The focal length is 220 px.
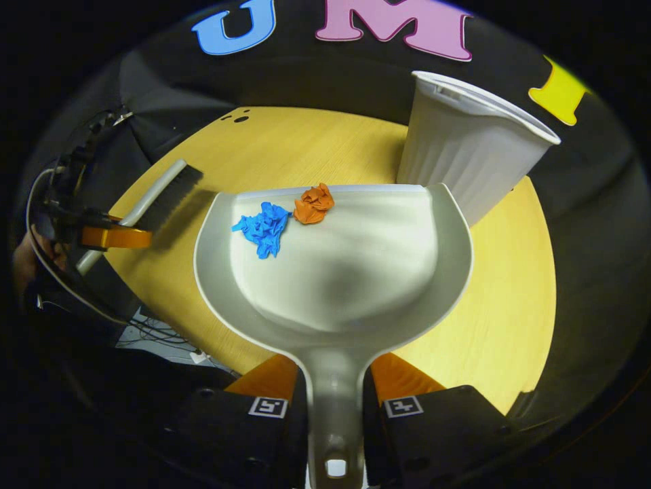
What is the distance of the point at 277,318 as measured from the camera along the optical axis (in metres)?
0.15

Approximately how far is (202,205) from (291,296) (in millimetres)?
283

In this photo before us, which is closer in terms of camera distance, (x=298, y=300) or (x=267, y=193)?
(x=298, y=300)

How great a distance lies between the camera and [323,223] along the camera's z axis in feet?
0.60

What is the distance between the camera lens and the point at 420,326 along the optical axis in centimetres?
11.5

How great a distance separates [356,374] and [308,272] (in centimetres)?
9.6

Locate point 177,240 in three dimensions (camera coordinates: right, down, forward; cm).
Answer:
(-24.3, -0.9, 29.6)

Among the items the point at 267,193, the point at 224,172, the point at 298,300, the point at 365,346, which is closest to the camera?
the point at 365,346

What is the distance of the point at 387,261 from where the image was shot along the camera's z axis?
0.16 m

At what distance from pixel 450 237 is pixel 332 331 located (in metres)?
0.12

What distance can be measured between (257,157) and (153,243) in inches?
10.82

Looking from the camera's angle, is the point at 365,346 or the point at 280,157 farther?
the point at 280,157

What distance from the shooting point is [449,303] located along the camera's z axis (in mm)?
113

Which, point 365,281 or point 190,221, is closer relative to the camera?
point 365,281

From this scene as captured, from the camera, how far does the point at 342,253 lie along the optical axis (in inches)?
6.77

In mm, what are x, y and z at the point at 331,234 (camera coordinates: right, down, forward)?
(5, -9, 178)

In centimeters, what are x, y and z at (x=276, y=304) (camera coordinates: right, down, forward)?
(-3.8, 5.2, 15.9)

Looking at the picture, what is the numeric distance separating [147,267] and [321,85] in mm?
621

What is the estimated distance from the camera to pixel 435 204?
0.17 metres

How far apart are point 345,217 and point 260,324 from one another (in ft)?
0.39

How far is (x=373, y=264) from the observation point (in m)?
0.17

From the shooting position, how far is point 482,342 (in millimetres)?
197

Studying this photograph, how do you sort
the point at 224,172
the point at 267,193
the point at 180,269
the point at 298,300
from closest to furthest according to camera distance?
1. the point at 298,300
2. the point at 267,193
3. the point at 180,269
4. the point at 224,172
